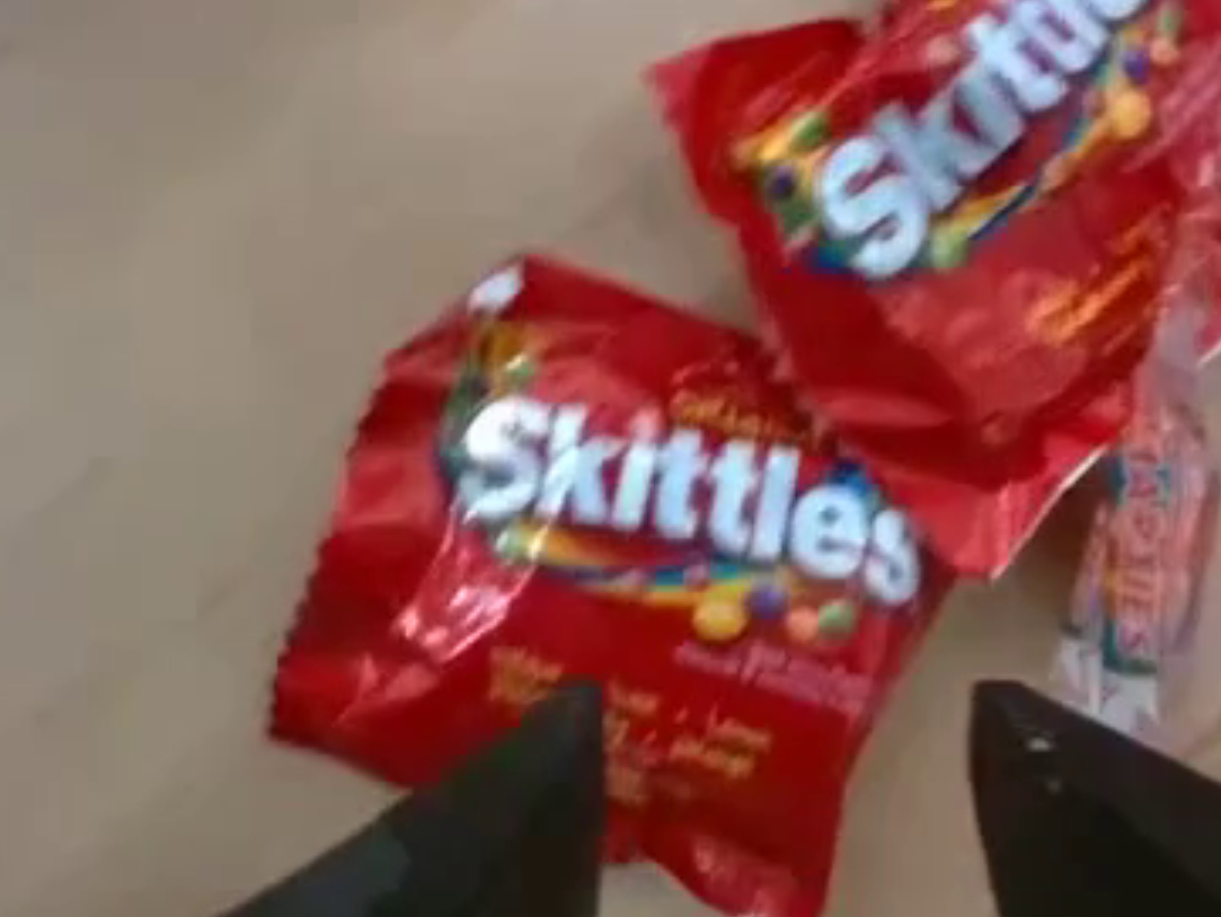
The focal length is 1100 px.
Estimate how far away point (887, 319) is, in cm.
12.2
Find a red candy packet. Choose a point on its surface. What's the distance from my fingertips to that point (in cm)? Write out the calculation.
Where the fingertips would meet: at (794, 726), depth ≈ 11.0 cm
Red candy packet: at (610, 526), depth ≈ 12.7 cm
Ahead = object depth - fingertip depth = 12.7 - 11.0 = 1.7 cm
Right of the fingertips ≈ -2.0 cm
Down from the fingertips ≈ -2.0 cm
Total distance = √(ahead² + right² + down²) = √(1.7² + (-2.0)² + (-2.0)²) = 3.3 cm
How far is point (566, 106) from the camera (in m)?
0.13
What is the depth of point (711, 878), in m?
0.13
